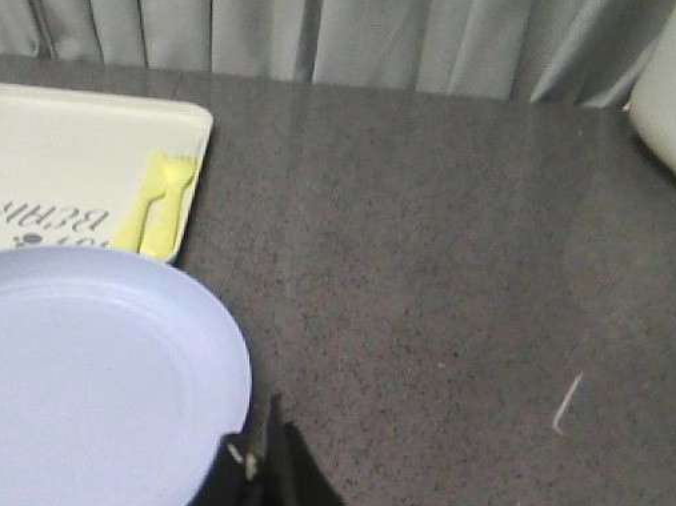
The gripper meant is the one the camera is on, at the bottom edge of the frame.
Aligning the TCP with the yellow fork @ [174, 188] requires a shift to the left.
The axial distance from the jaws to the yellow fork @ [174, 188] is 16.6 inches.
